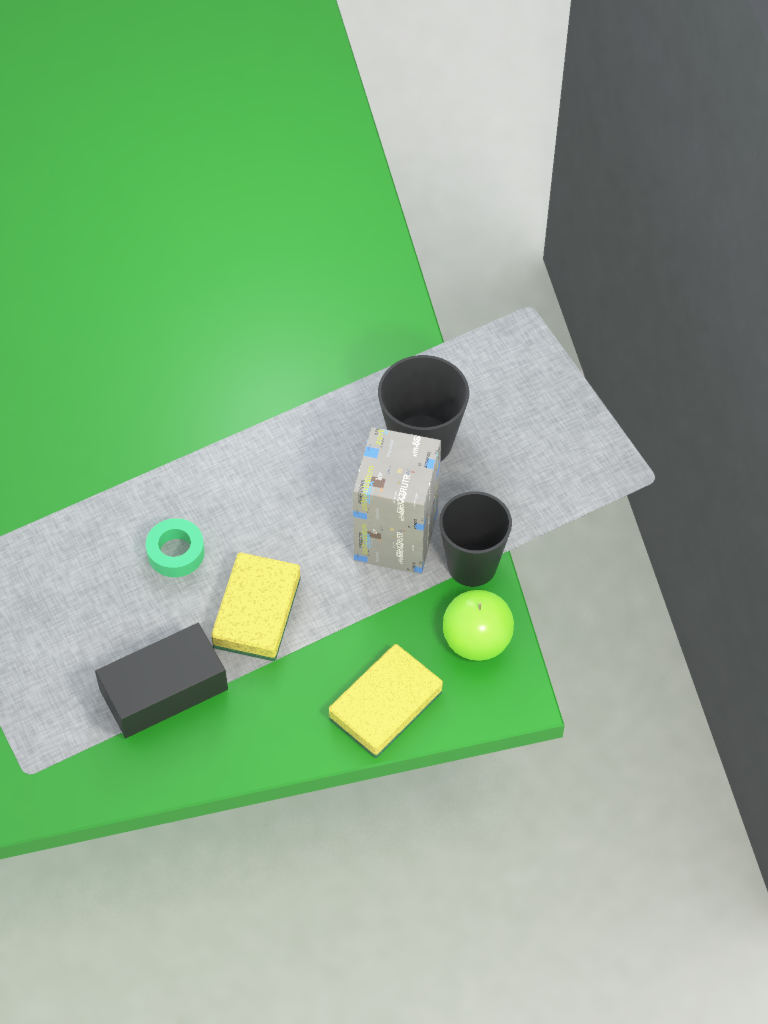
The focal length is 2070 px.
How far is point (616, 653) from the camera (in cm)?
281.1
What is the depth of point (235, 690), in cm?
195.7
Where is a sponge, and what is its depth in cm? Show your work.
Position in the image: (256, 606)
Edges: (241, 653), (270, 559)
Apparent span = sqrt((270 - 241)**2 + (653 - 559)**2) = 98 px
Real span ~ 9.9 cm
Depth = focal length * real span / apparent span = 2070 * 9.9 / 98 = 209.1 cm
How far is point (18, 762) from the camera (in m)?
1.92
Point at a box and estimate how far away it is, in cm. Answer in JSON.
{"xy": [396, 500], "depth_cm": 191.9}
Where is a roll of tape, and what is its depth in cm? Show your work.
Position in the image: (178, 562)
Edges: (175, 518), (175, 576)
Apparent span = 576 - 518 = 58 px
Real span ~ 6.0 cm
Depth = focal length * real span / apparent span = 2070 * 6.0 / 58 = 214.1 cm
